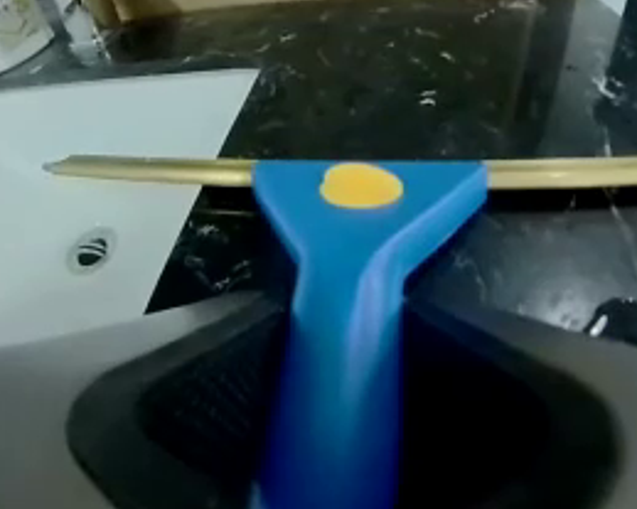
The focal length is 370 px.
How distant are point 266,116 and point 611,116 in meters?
0.185

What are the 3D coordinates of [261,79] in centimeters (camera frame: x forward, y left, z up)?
(21.8, 3.8, 10.9)

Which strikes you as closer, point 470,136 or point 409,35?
point 470,136

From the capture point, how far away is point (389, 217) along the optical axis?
0.113 m

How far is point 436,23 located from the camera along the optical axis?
0.746ft

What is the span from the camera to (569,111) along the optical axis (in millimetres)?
156

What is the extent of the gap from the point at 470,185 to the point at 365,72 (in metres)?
0.123

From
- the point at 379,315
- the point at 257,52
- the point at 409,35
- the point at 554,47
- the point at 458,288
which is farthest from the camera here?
the point at 257,52

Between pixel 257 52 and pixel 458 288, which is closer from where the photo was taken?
pixel 458 288

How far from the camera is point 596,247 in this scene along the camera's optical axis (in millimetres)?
119

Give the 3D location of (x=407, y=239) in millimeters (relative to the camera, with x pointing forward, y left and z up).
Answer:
(110, -26, 4)

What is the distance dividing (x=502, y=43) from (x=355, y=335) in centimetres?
21.6

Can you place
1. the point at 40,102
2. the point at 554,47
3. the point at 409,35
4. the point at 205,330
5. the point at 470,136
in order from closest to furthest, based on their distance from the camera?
the point at 205,330
the point at 470,136
the point at 554,47
the point at 409,35
the point at 40,102

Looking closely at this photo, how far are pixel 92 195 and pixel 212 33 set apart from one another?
0.192 m

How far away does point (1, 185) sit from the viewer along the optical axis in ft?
0.673

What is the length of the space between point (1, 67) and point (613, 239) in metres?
0.517

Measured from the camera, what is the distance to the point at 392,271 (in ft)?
0.348

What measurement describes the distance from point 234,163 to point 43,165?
154mm

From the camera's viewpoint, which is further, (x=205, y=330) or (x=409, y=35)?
(x=409, y=35)

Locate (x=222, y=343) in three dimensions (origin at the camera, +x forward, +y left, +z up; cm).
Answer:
(8.1, 2.0, -1.9)

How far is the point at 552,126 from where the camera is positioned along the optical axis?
15.3 cm

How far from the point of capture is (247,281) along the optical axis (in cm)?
14.0

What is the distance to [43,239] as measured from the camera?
0.173 metres
